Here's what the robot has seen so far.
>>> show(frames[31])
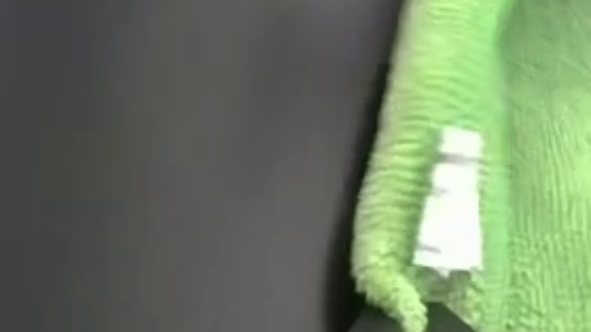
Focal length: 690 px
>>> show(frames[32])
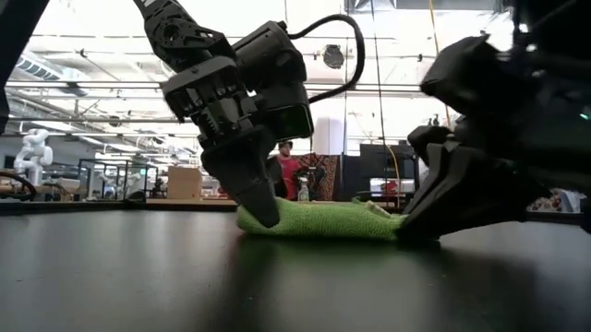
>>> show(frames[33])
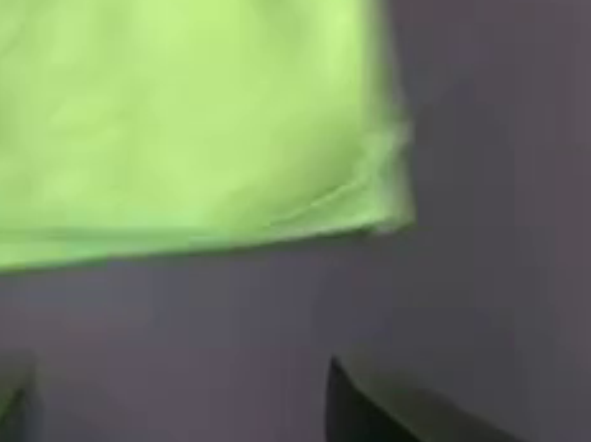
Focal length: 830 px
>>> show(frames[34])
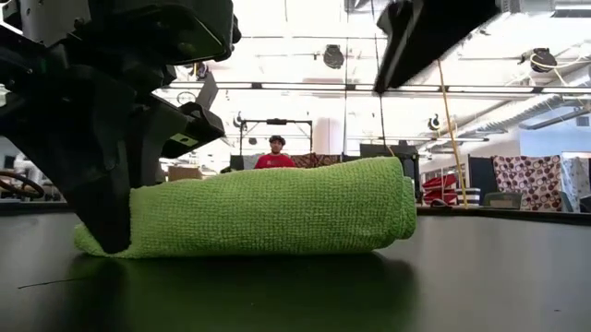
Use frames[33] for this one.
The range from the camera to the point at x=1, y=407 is 0.08 m.
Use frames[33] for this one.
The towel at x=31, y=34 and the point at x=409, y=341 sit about 0.14 m from each other.
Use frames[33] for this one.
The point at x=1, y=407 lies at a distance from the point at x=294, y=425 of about 0.16 m.
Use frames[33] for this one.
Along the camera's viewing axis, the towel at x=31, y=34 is 0.21 m out.
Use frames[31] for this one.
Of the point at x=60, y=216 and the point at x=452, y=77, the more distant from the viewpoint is the point at x=452, y=77.
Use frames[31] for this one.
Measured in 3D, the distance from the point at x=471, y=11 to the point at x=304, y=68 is 0.03 m.
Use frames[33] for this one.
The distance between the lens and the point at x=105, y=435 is 0.21 m.
